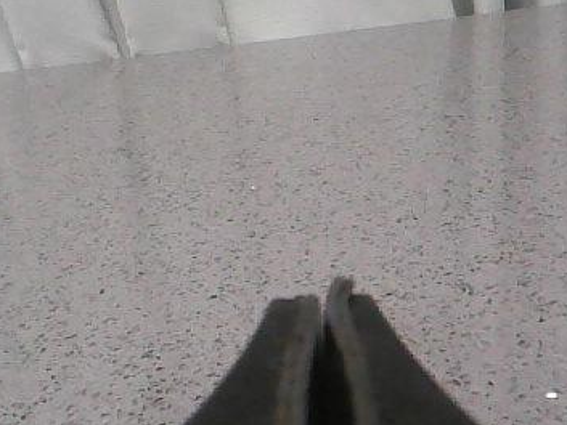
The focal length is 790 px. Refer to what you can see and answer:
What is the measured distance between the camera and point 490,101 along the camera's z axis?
460 millimetres

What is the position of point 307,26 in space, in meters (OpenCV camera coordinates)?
(0.021, -0.161, 0.671)

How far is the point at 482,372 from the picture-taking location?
0.24m

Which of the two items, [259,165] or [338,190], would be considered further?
[259,165]

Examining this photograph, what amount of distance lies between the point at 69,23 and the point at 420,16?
11.74 inches

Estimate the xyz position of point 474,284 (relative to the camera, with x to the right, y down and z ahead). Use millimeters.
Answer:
(70, 26, 287)

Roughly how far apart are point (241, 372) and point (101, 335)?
8.28 inches

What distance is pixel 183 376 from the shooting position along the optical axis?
10.42 inches

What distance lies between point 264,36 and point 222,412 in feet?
2.04

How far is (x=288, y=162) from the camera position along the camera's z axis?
1.377ft

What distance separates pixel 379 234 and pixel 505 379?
0.344 ft

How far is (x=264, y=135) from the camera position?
0.46m

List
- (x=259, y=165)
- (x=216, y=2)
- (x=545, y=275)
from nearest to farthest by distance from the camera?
(x=545, y=275)
(x=259, y=165)
(x=216, y=2)

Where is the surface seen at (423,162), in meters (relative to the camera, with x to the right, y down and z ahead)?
(0.071, -0.025, 0.394)

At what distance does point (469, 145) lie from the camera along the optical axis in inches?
15.93

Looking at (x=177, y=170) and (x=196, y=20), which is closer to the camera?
(x=177, y=170)

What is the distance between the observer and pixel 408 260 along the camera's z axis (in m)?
0.31

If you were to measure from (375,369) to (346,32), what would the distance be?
1.946ft

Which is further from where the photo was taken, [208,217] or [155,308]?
[208,217]

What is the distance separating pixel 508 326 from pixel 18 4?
1.783 feet

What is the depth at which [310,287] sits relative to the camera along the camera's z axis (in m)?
0.30

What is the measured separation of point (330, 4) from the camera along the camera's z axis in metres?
0.66

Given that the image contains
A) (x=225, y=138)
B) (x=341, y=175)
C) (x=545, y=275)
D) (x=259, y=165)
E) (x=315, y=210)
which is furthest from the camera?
(x=225, y=138)
